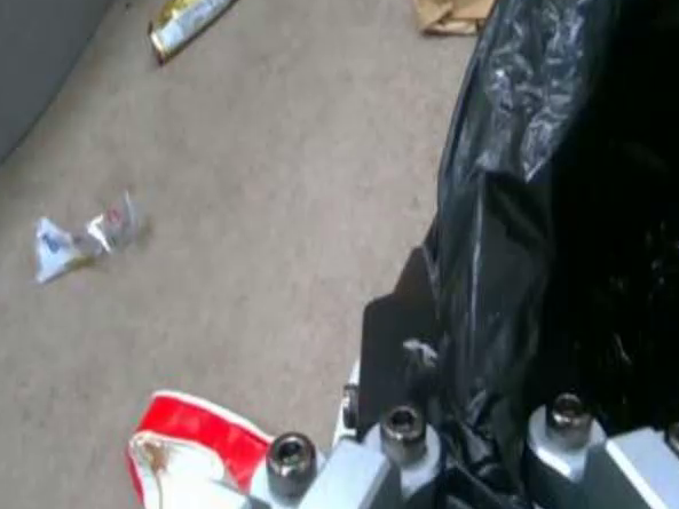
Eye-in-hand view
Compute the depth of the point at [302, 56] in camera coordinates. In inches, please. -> Close to 35.2 in.
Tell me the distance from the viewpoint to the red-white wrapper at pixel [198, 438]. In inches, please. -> About 20.5 in.
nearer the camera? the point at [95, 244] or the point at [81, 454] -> The point at [81, 454].
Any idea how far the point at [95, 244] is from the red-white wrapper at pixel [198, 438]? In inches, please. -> Approximately 11.9 in.
